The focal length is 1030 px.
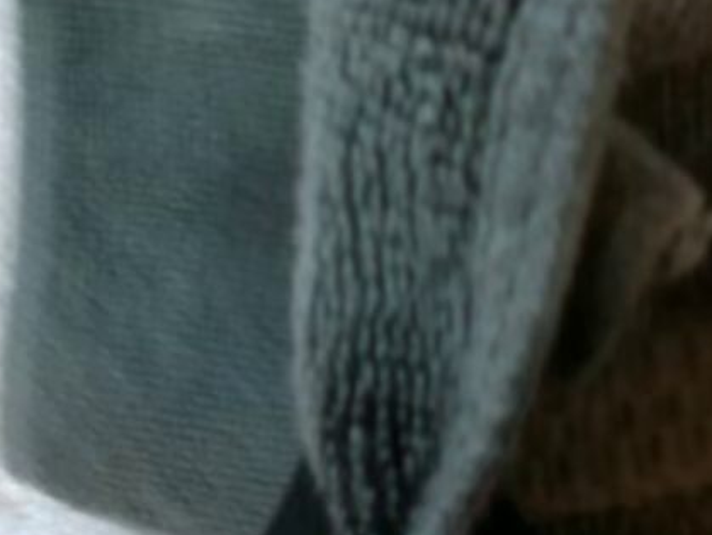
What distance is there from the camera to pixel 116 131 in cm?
16.1

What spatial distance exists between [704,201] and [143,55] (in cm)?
8.4

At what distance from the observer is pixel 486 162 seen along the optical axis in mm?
106

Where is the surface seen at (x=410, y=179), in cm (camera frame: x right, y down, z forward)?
(0.6, -0.9, 10.8)

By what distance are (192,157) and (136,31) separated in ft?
0.068

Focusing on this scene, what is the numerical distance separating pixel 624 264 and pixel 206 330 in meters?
0.069

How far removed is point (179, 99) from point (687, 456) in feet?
0.293

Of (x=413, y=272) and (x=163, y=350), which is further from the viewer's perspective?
(x=163, y=350)

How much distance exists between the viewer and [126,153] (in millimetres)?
162

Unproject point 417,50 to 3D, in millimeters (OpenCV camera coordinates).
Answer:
(6, -22, 107)

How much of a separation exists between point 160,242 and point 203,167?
0.015 m

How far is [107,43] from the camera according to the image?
0.159m

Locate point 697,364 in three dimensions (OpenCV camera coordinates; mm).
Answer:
(45, 13, 139)

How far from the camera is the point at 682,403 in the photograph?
0.458ft

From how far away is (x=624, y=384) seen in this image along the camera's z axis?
0.140 m

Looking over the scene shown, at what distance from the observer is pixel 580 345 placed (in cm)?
13.9

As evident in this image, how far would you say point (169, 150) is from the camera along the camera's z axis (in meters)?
0.160

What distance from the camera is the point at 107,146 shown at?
16.3 centimetres

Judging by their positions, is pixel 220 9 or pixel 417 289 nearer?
pixel 417 289
